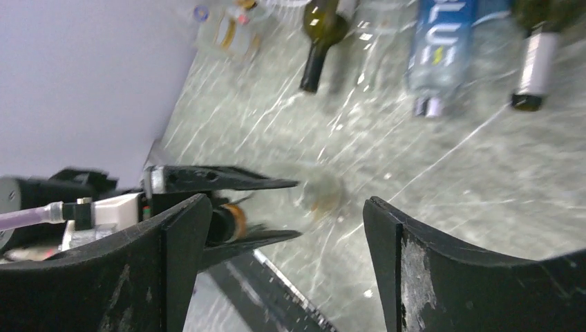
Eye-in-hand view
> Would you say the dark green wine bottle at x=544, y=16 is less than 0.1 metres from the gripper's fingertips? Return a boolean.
False
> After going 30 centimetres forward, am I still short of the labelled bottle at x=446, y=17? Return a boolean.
False
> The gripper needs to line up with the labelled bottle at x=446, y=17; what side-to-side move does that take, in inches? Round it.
7 inches to the right.
